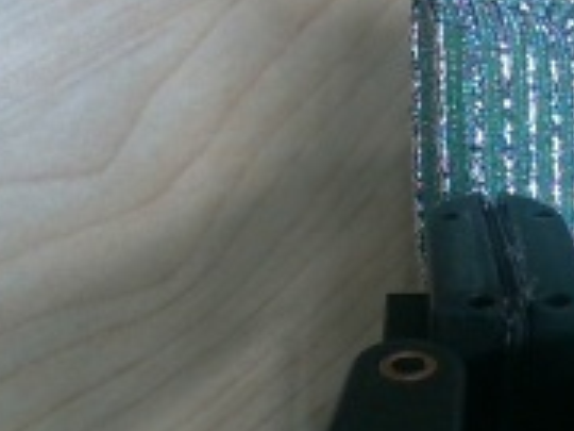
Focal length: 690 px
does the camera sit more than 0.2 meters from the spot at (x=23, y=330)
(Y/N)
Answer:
N.
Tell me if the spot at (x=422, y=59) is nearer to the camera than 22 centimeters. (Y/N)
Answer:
Y.
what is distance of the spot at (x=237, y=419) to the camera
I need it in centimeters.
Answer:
The camera is 14.4 centimeters from the spot at (x=237, y=419).
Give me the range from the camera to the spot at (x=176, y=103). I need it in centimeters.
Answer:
Roughly 14.8 centimeters from the viewpoint.
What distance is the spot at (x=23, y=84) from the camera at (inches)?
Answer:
It's 5.7 inches away.
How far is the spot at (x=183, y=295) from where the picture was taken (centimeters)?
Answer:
Roughly 14.5 centimeters.
